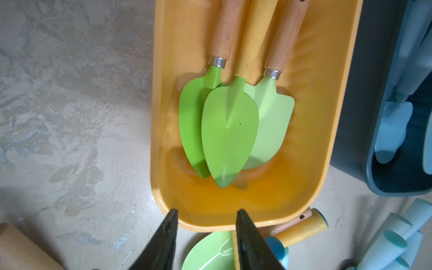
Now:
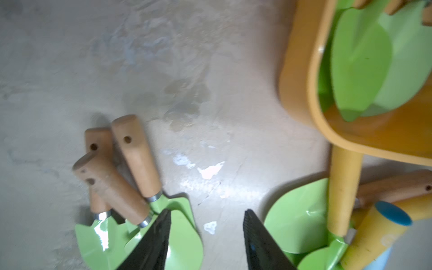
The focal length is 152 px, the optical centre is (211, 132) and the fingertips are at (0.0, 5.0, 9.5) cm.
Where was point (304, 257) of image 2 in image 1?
out of view
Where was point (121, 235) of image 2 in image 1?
out of view
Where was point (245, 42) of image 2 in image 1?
[130, 122]
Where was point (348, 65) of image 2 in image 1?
[224, 132]
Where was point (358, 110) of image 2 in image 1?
[235, 173]
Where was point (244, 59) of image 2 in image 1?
[132, 137]
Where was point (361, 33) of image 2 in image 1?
[231, 105]
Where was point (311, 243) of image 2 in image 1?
out of view
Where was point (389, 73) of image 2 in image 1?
[260, 132]
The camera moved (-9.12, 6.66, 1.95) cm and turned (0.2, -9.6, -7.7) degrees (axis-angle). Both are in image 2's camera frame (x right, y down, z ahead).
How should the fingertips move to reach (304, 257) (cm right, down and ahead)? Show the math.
In image 1: out of view, so can't triangulate
Depth ≈ 18.1 cm
Right of the camera ≈ 11.1 cm
Down from the camera ≈ 14.0 cm
From the fingertips = (right, down, depth) - fingertips = (11.1, 14.0, 18.1) - (0.0, 5.0, 9.5) = (11.1, 9.0, 8.6) cm
Between the fingers? no
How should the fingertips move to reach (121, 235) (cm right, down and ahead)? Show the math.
In image 1: out of view, so can't triangulate
Depth ≈ 16.8 cm
Right of the camera ≈ -10.0 cm
Down from the camera ≈ 10.8 cm
From the fingertips = (right, down, depth) - fingertips = (-10.0, 10.8, 16.8) - (0.0, 5.0, 9.5) = (-10.0, 5.8, 7.3) cm
Between the fingers? no
